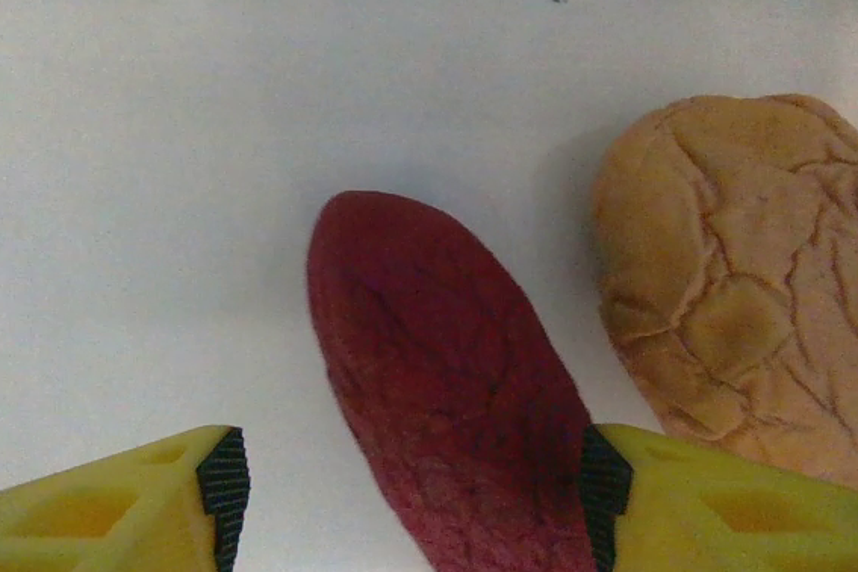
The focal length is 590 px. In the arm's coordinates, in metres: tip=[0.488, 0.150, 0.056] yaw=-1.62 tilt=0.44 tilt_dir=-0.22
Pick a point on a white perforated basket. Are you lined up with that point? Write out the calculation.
White perforated basket: at (146, 170)
Spot straight below the gripper: (411, 448)
Gap right in the picture ≈ -0.053 m
Gap up in the picture ≈ 0.048 m
Picture right, in the arm's axes = (cos(yaw), sin(yaw)) = (cos(-1.62), sin(-1.62)) = (-0.049, -0.999)
Picture up, in the arm's axes = (-sin(yaw), cos(yaw)) = (0.999, -0.049)
Move = gap right · picture right + gap up · picture up = -0.053 · (-0.049, -0.999) + 0.048 · (0.999, -0.049) = (0.051, 0.051) m
Target = tip + move = (0.488, 0.150) + (0.051, 0.051) = (0.539, 0.201) m
Distance to move = √(0.051² + 0.051²) = 0.072 m
Lined up (within 0.02 m)? 0.072 ≥ 0.02, so no
